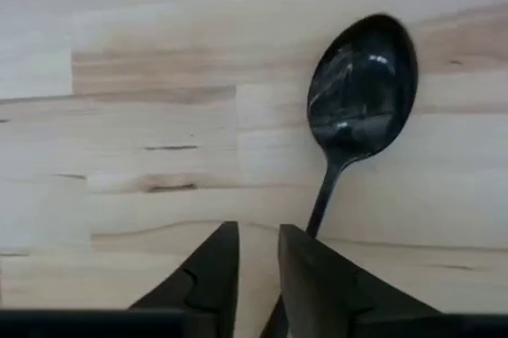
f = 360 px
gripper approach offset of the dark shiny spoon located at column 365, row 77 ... 2 in.
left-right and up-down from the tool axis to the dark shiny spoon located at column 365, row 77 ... 2 in right; 2 in up.
